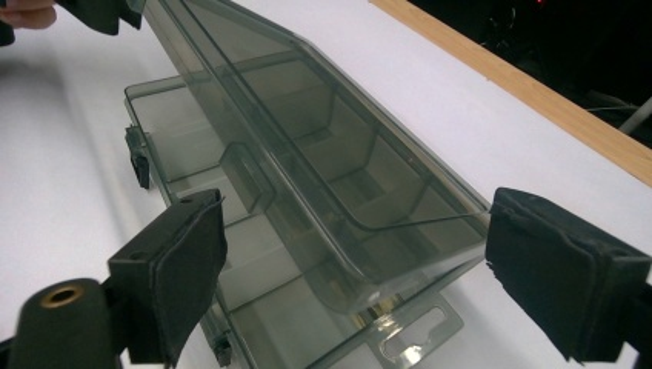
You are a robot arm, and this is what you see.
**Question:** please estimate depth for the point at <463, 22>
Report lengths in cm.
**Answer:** approx. 144.1 cm

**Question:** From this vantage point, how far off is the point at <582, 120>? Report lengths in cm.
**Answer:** approx. 35.8 cm

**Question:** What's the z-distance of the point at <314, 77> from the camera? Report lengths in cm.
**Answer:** approx. 24.2 cm

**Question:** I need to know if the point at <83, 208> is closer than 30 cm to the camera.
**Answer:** yes

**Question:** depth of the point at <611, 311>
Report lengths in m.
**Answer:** approx. 0.062 m

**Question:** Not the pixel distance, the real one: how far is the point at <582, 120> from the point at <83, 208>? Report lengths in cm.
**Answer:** approx. 45.7 cm

